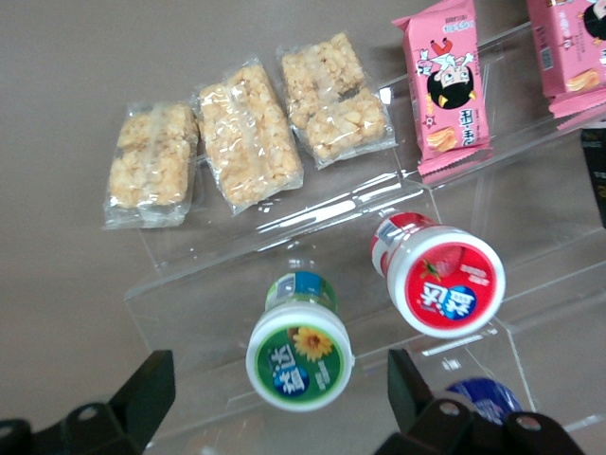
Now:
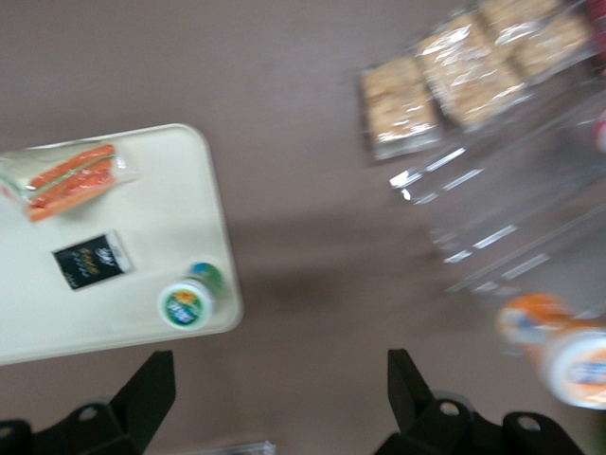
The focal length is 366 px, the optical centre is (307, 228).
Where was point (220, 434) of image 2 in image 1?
out of view
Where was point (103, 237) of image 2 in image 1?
out of view
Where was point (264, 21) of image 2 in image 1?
[22, 28]
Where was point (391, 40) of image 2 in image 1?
[178, 80]
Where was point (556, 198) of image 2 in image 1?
[370, 311]
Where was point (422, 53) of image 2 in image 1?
[202, 102]
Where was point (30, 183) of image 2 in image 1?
out of view
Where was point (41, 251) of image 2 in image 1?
out of view
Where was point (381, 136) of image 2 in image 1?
[112, 198]
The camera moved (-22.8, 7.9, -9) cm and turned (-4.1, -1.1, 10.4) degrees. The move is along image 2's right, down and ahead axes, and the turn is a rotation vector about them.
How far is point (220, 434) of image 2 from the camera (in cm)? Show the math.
Same point in image 1: out of view, so can't triangulate
Depth by eye ~ 52.5 cm
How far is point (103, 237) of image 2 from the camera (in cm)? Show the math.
Same point in image 1: out of view, so can't triangulate
Depth by eye ~ 43.2 cm
